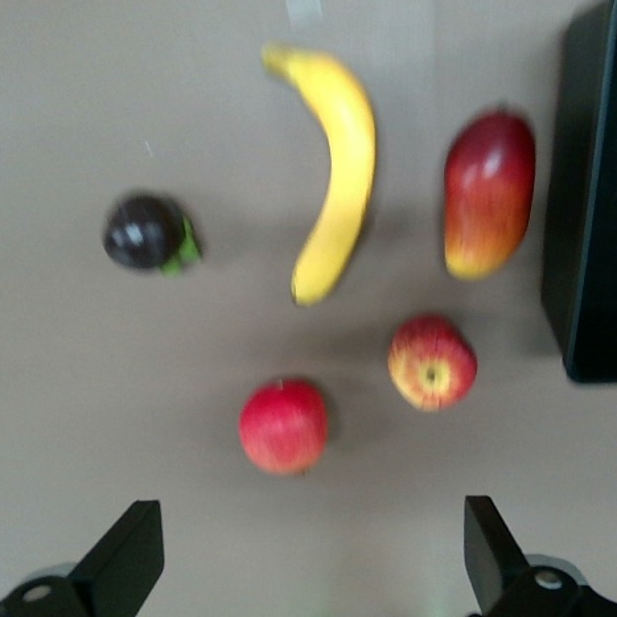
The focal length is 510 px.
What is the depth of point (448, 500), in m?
0.511
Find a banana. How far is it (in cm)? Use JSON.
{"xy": [336, 167], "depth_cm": 36.7}
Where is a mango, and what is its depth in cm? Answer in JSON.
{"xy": [488, 194], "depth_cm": 34.6}
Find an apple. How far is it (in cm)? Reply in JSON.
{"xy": [431, 363], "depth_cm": 39.0}
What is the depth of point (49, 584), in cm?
10.4
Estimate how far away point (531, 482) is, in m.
0.497
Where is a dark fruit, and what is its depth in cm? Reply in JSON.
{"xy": [144, 233], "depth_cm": 37.7}
